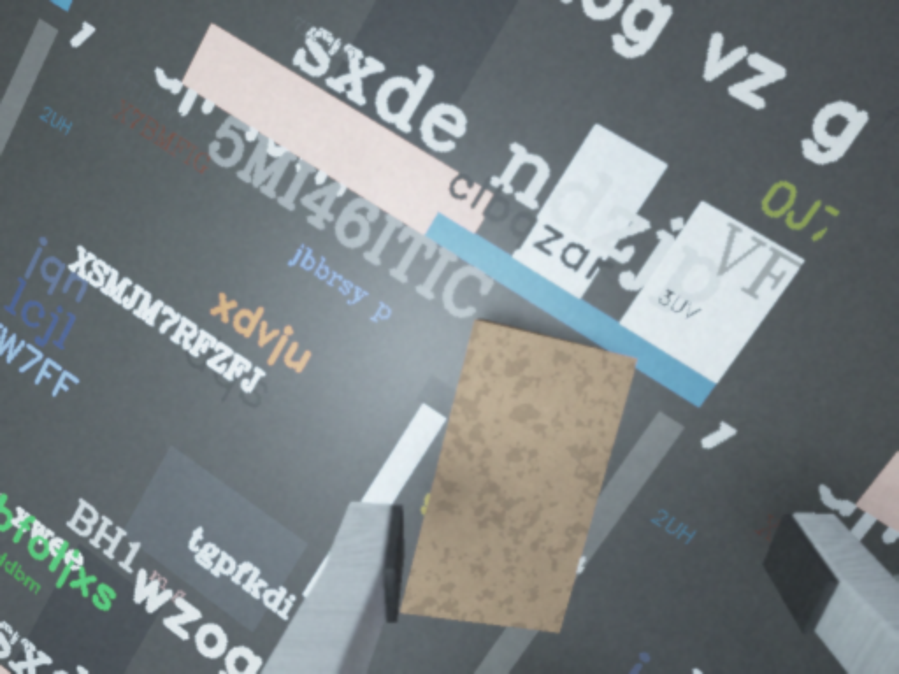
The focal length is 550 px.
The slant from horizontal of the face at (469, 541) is 20 degrees.
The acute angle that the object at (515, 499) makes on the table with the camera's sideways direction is 76 degrees.
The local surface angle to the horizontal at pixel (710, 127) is 0 degrees.
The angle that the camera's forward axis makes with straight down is 10 degrees.
